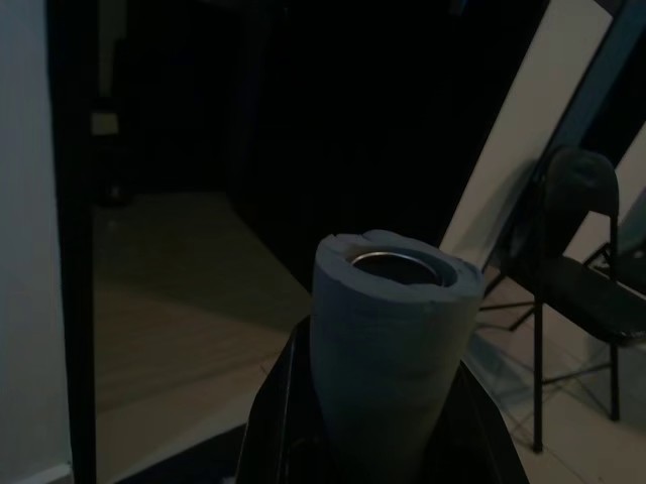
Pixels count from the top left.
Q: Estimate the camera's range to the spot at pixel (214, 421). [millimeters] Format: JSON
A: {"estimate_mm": 830}
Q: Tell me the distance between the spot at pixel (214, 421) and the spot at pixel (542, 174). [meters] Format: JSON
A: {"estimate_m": 0.932}
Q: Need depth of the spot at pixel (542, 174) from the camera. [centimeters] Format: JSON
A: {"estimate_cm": 97.2}
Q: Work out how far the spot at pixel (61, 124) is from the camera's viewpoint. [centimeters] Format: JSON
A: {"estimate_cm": 37.9}
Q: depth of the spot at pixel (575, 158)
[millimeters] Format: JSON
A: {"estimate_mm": 1021}
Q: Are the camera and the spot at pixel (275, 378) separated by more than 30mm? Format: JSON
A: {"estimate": true}
